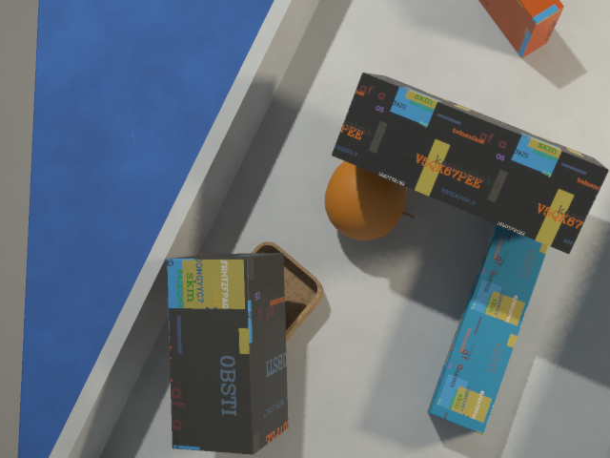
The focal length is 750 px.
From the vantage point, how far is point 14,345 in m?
1.610

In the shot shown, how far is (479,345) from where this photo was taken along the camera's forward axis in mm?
581

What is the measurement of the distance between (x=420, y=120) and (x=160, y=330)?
0.294m

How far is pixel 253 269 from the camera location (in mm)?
535

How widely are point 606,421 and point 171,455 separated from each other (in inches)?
13.99

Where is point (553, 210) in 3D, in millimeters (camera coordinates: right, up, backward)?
(164, 12, -492)

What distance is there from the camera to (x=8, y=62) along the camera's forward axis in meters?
1.738

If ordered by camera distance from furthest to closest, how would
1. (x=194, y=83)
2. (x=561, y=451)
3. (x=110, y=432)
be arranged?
1. (x=194, y=83)
2. (x=110, y=432)
3. (x=561, y=451)

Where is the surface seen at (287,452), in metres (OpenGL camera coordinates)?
(-0.014, -0.183, -0.618)

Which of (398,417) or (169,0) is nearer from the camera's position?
(398,417)

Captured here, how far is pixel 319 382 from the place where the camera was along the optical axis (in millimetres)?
626

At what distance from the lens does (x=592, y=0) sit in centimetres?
66.3

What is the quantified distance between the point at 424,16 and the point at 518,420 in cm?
36.0

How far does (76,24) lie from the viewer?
717 mm

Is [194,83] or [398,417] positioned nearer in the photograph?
[398,417]

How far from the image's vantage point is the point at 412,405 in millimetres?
615

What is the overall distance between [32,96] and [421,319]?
135.0 centimetres

